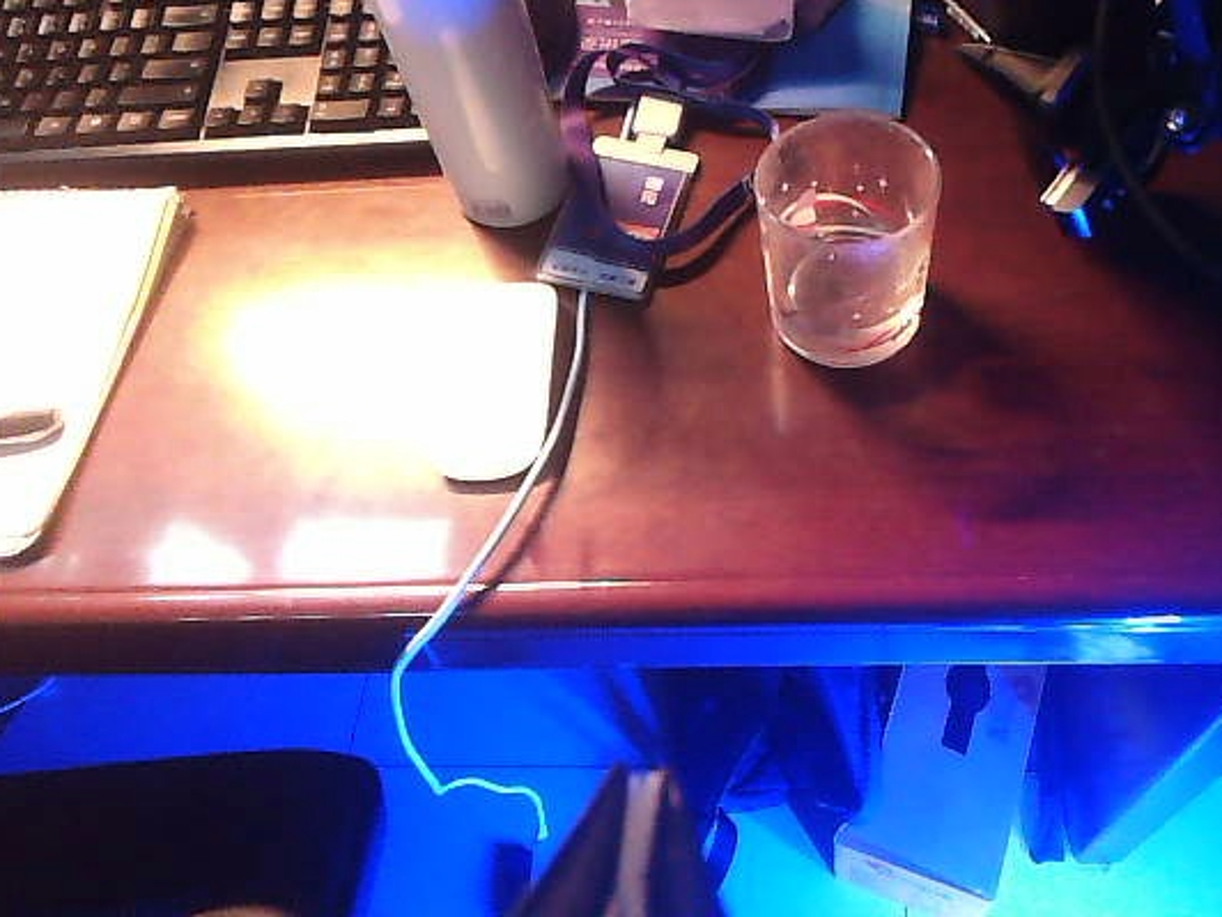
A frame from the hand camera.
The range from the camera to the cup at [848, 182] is 48.5 centimetres.
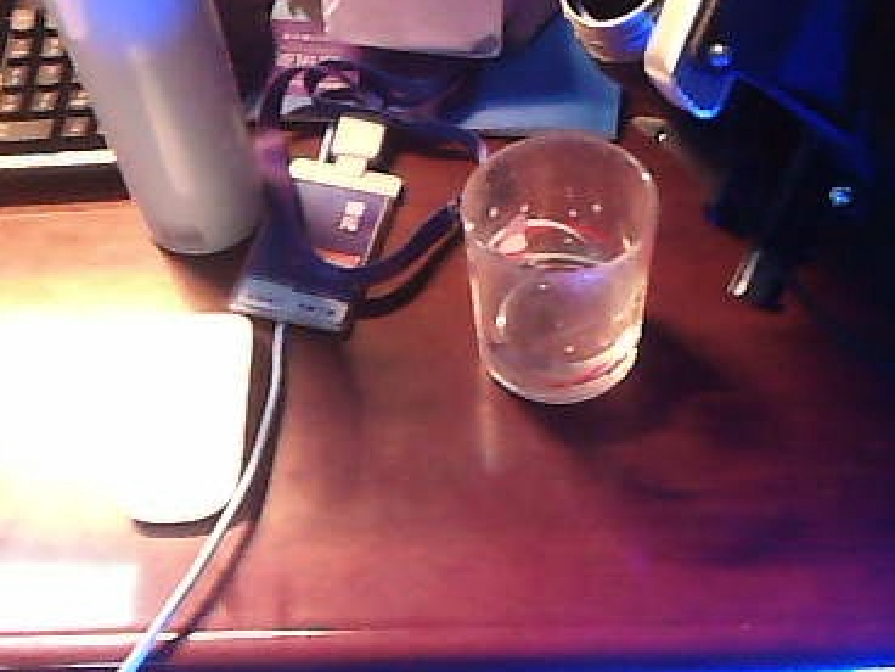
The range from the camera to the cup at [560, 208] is 48.5 centimetres.
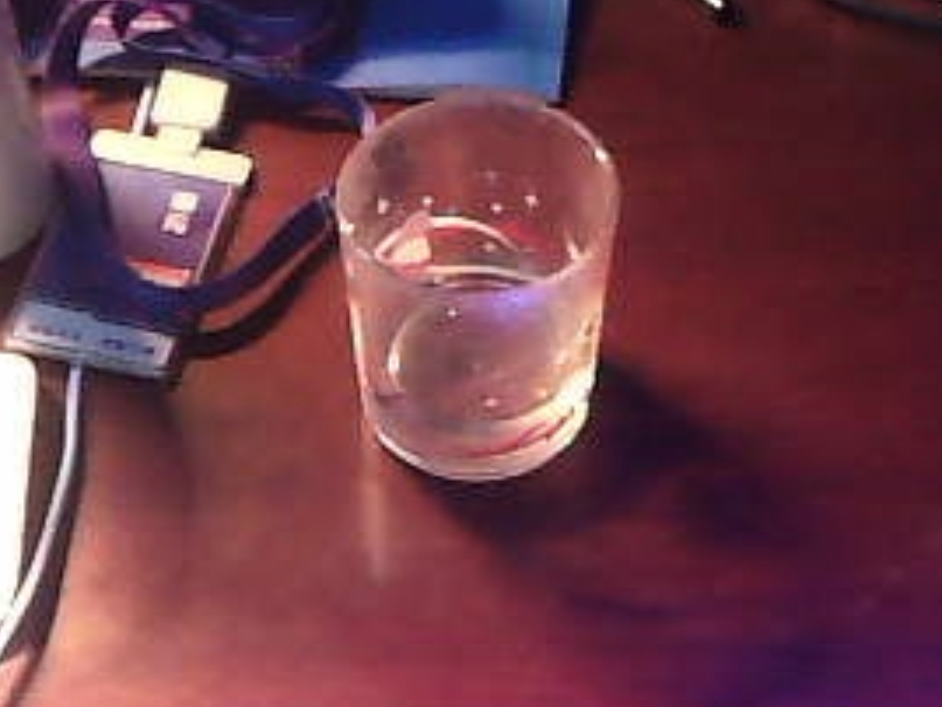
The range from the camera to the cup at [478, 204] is 48.8 centimetres.
